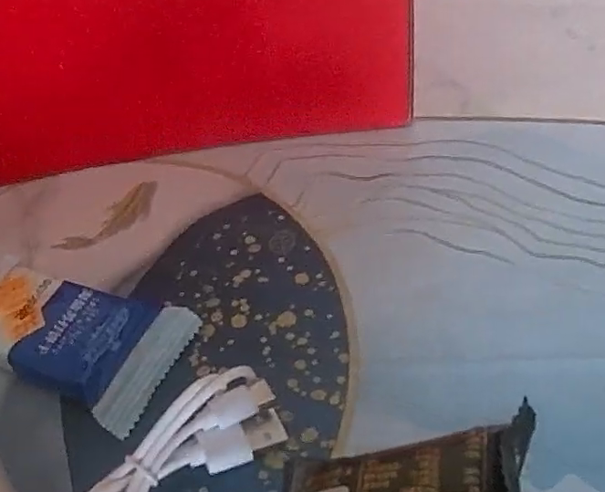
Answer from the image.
**Question:** The spot at column 73, row 356 nearer to the lens than the spot at column 276, row 139? (yes/no)
**Answer:** Yes.

**Question:** What is the distance between the camera and the spot at column 600, row 75? Reply in plain English.
**Answer:** It's about 13.7 in away.

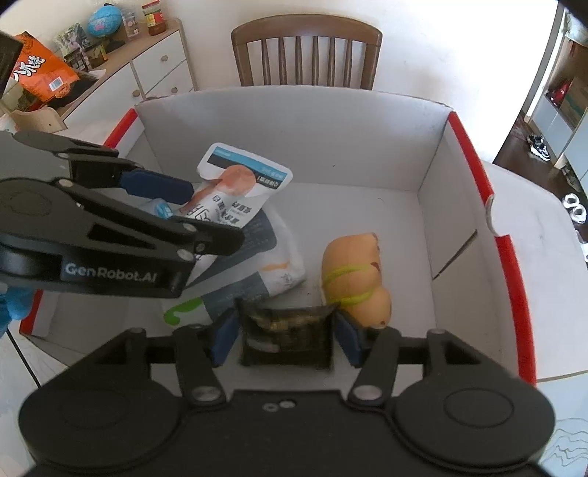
**Question:** The spot at column 496, row 252 nearer to the lens than the spot at column 163, row 201? (yes/no)
**Answer:** Yes.

**Question:** What is the distance between the camera and the spot at column 268, row 341? Reply in plain English.
**Answer:** It's about 6.5 in away.

